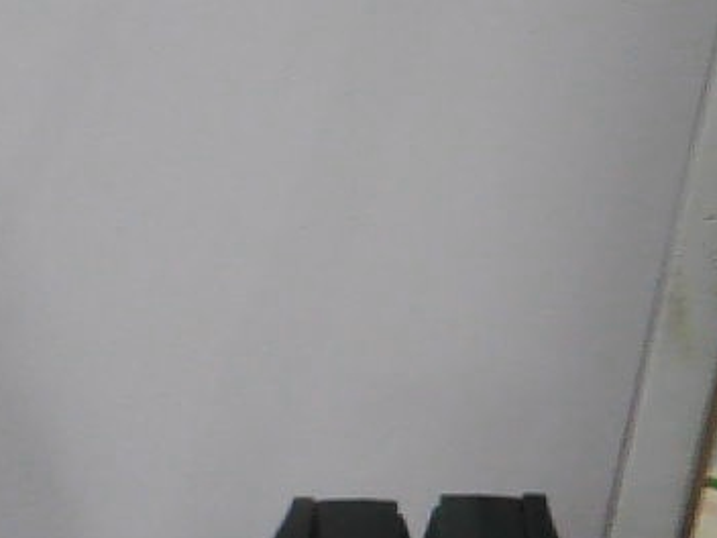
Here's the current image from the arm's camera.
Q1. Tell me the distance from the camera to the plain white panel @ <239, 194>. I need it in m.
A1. 0.581

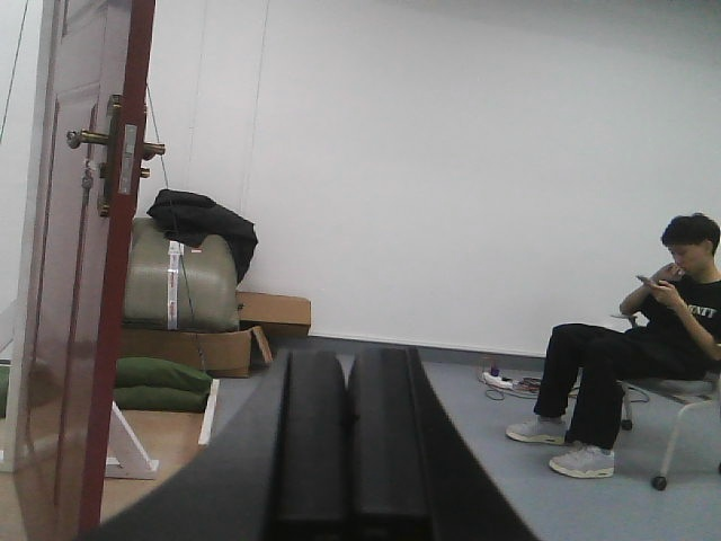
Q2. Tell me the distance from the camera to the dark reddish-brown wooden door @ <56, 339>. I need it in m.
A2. 1.332

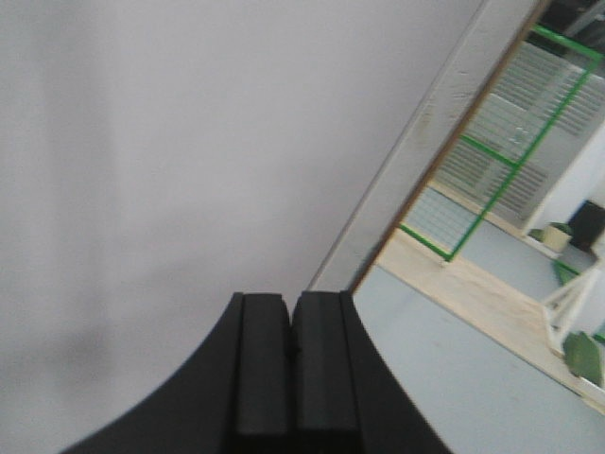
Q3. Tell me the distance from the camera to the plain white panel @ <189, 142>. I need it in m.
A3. 0.328

